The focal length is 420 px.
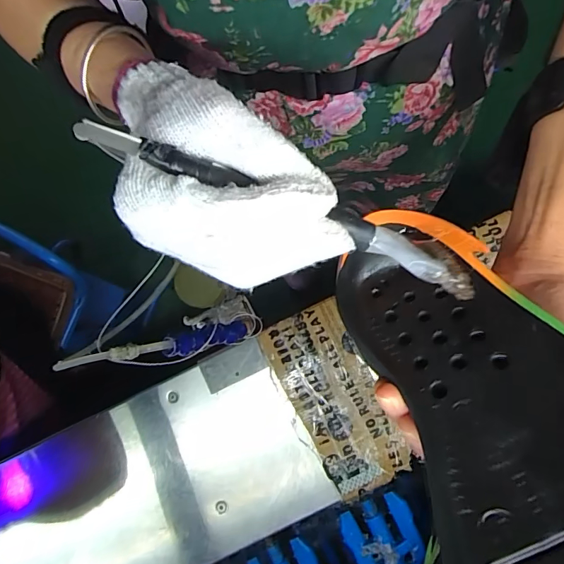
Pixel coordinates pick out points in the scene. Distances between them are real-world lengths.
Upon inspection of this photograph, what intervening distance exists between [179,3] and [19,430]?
760mm

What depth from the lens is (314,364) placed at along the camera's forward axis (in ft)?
1.819

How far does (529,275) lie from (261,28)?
19.4cm

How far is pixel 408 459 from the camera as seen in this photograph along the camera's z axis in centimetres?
53.3

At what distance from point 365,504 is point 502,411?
0.445 metres

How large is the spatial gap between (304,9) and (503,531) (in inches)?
9.50

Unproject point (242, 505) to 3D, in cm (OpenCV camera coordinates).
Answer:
(-5.1, 29.2, 54.5)

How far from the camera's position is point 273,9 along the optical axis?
0.203m

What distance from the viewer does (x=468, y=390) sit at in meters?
0.194

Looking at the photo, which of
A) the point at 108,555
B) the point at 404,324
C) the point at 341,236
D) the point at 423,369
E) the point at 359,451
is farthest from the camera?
the point at 108,555

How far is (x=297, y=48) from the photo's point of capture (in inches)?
9.28

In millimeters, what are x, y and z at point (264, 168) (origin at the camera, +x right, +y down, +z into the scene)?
(-8, -51, 189)

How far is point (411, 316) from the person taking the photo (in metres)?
0.238

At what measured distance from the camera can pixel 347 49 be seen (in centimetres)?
24.4

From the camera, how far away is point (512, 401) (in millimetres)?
184

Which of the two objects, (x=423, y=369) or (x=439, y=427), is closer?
(x=439, y=427)

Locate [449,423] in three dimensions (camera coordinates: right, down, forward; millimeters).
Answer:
(75, 63, 186)

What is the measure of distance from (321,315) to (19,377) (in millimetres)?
531

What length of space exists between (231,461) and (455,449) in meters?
0.438

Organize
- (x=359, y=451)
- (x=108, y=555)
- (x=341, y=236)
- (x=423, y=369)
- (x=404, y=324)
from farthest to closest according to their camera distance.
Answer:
(x=108, y=555) > (x=359, y=451) > (x=404, y=324) > (x=423, y=369) > (x=341, y=236)

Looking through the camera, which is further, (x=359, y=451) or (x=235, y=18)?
(x=359, y=451)

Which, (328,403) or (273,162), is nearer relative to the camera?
(273,162)

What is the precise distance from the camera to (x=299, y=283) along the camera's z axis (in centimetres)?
128.5
